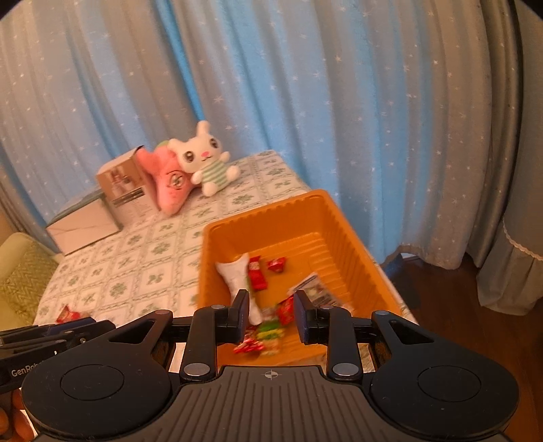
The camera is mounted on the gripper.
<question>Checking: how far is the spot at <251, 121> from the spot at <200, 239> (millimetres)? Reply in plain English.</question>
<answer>I'd say 458 millimetres.</answer>
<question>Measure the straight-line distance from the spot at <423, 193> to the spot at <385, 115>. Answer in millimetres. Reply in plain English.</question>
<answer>I'd say 409 millimetres.</answer>
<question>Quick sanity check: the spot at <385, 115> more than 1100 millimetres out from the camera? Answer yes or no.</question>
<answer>no</answer>
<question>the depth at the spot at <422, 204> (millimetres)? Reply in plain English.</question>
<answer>I'd estimate 990 millimetres.</answer>
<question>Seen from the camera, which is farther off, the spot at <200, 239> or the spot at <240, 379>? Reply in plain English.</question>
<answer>the spot at <200, 239></answer>
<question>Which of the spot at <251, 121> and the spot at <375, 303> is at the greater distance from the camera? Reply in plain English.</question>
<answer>The more distant is the spot at <251, 121>.</answer>
